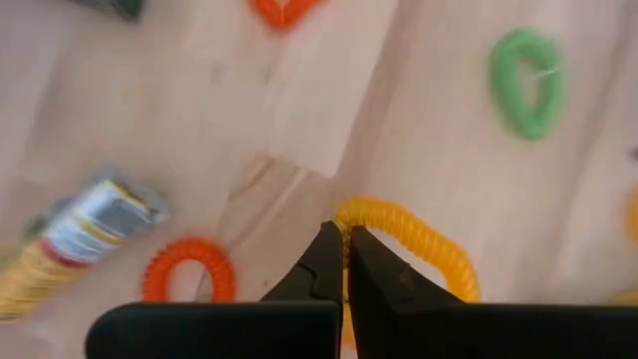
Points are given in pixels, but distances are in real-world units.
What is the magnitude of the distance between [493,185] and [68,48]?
0.735 ft

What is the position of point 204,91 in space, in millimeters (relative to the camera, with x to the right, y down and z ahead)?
(-54, -44, 155)

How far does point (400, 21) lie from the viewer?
0.554 ft

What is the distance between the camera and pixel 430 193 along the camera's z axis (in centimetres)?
17.4

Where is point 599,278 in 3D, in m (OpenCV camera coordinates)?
(0.170, 0.058, 0.193)

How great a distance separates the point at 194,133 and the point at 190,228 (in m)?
0.05

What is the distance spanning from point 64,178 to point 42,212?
1.8 cm

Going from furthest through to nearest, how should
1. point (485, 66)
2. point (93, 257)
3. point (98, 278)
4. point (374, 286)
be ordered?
point (485, 66)
point (98, 278)
point (93, 257)
point (374, 286)

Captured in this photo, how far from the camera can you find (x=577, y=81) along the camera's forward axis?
186mm

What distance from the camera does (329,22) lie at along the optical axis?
6.43 inches

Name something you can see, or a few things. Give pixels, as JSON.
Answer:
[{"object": "yellow-orange coiled loop band", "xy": [411, 239]}, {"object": "green loop band", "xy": [527, 68]}, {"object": "orange coil band", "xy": [187, 269]}]

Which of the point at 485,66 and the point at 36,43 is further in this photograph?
the point at 485,66

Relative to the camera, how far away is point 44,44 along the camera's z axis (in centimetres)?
14.4

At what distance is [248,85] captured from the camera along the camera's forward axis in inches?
6.23

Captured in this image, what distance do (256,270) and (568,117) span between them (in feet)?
0.64

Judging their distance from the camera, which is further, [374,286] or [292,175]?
[292,175]

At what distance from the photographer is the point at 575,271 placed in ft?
0.62

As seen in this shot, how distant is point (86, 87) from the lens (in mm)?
147
